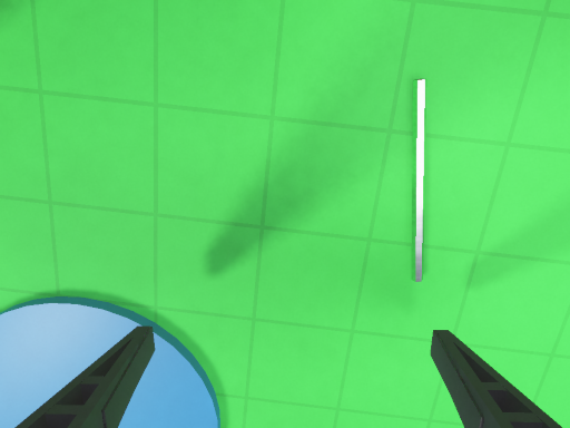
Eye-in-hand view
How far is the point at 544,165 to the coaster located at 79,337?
14.3 cm

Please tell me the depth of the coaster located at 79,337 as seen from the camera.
12.9 cm

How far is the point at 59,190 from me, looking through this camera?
11.8 cm

